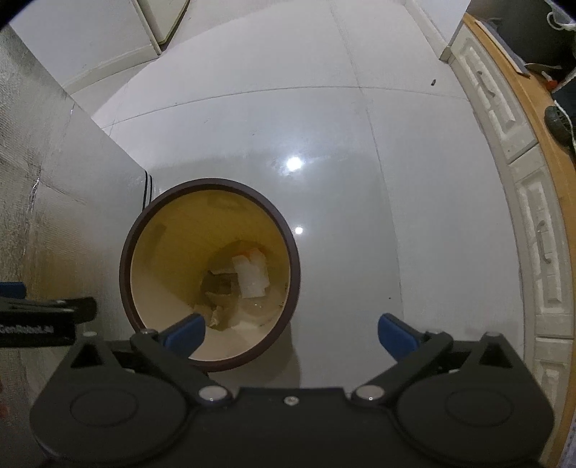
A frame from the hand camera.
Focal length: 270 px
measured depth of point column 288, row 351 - 0.546 meters.
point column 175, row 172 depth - 0.622 meters.
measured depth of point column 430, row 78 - 0.684 meters.
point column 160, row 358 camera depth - 0.070 meters.
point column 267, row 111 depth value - 0.652 meters.
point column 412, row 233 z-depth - 0.590 meters.
